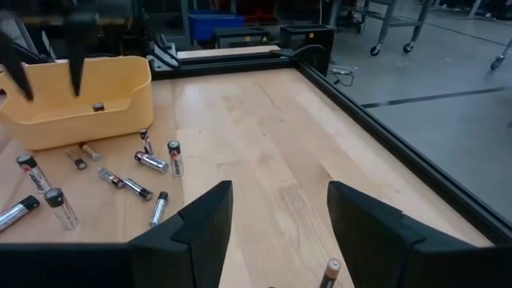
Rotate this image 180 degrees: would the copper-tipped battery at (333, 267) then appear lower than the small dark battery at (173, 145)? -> no
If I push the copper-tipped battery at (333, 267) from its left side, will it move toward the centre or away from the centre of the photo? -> away from the centre
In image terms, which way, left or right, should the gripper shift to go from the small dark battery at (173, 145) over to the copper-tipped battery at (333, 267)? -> right
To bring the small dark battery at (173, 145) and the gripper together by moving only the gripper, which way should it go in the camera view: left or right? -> left
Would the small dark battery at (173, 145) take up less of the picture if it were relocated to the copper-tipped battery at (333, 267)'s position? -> no
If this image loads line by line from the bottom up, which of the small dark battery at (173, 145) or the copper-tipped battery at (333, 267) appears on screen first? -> the copper-tipped battery
